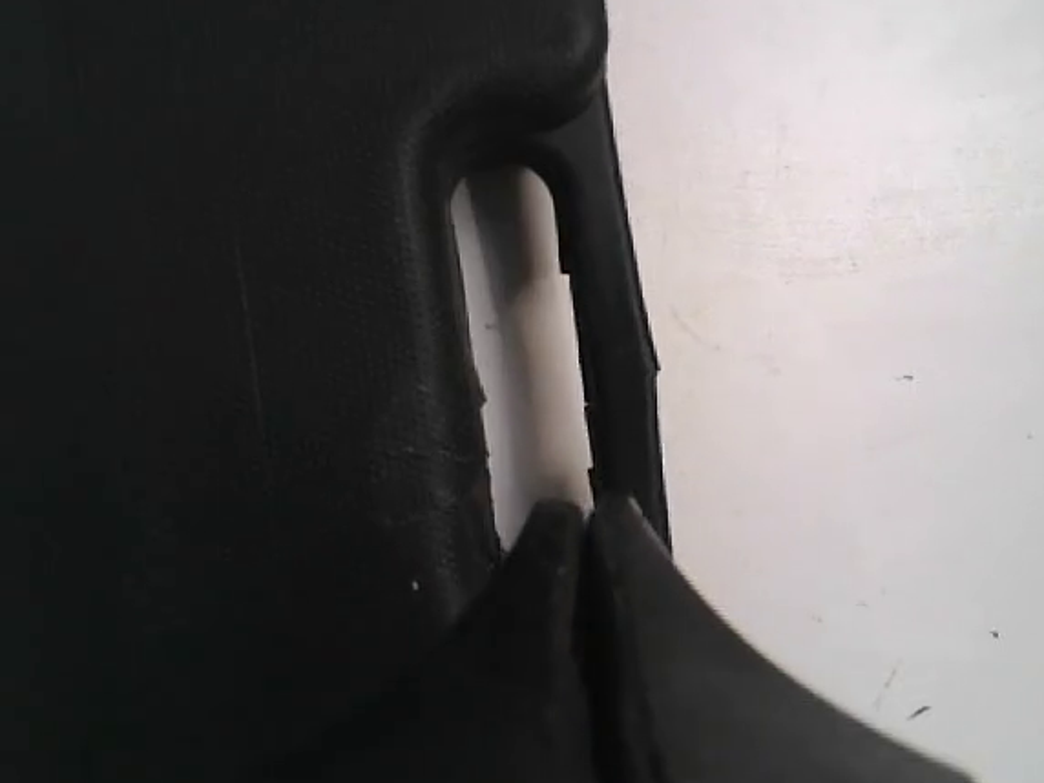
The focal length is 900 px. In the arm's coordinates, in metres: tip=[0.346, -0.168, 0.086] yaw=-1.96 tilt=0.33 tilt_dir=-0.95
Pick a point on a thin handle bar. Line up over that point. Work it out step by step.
Thin handle bar: at (612, 311)
Spot straight below the gripper: (511, 452)
Gap right in the picture ≈ 0.015 m
Gap up in the picture ≈ 0.037 m
Picture right, in the arm's axes = (cos(yaw), sin(yaw)) = (cos(-1.96), sin(-1.96)) = (-0.379, -0.925)
Picture up, in the arm's axes = (-sin(yaw), cos(yaw)) = (0.925, -0.379)
Move = gap right × picture right + gap up × picture up = 0.015 × (-0.379, -0.925) + 0.037 × (0.925, -0.379) = (0.029, -0.028) m
New position = tip + move = (0.346, -0.168) + (0.029, -0.028) = (0.375, -0.196) m
Length of the move = √(0.029² + (-0.028)²) = 0.040 m
Lined up before the move (within 0.02 m)? 0.040 ≥ 0.02, so no
